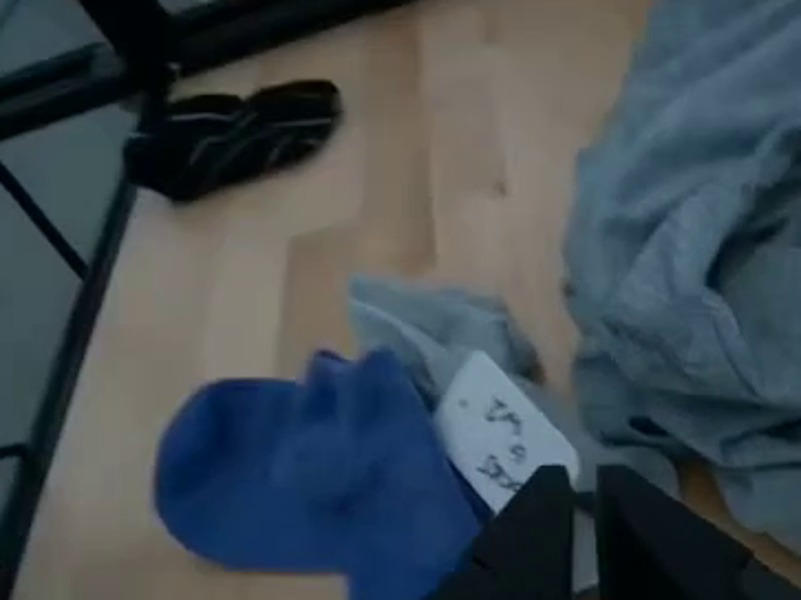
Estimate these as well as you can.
Prompt: Is the gripper lined up with the white paper tag to within 0.99 inches? Reply YES or NO.
Response: NO.

Prompt: Depth estimate for the white paper tag, please. [inches]
Response: 8.5 inches.

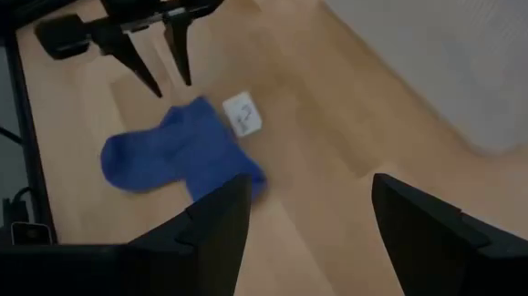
Prompt: Is the gripper lined up with the white tag to within 2 inches? Reply YES or NO.
Response: NO.

Prompt: Depth estimate for the blue sock, please. [inches]
Response: 13.7 inches.

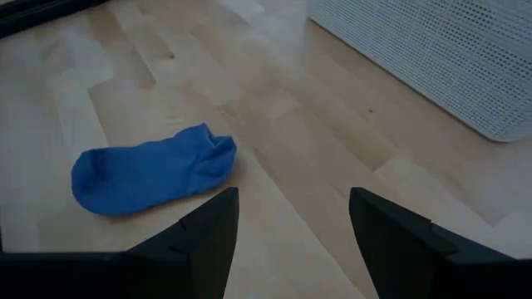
Prompt: Depth estimate for the blue sock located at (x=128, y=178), please. [inches]
Response: 11.0 inches.

